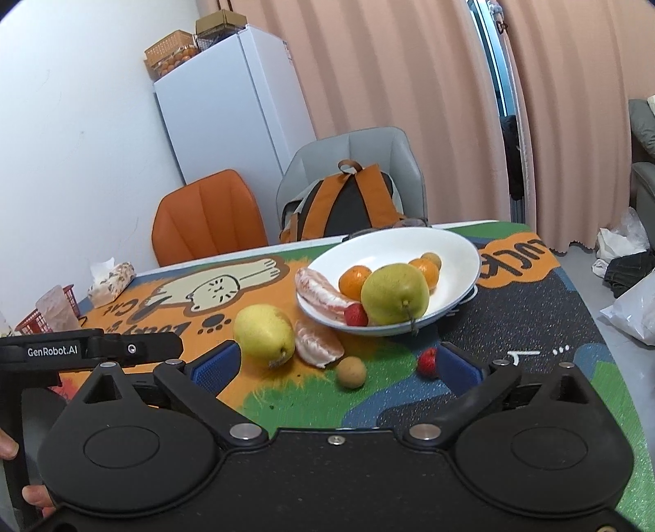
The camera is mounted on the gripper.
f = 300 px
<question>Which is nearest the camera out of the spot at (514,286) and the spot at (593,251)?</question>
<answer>spot at (514,286)</answer>
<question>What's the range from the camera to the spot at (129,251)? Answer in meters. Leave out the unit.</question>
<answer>0.967</answer>
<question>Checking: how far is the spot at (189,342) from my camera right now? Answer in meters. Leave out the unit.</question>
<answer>0.373</answer>
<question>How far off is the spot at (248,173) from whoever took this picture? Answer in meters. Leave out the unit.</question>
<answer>1.164</answer>
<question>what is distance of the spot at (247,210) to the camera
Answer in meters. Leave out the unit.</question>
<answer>1.108</answer>
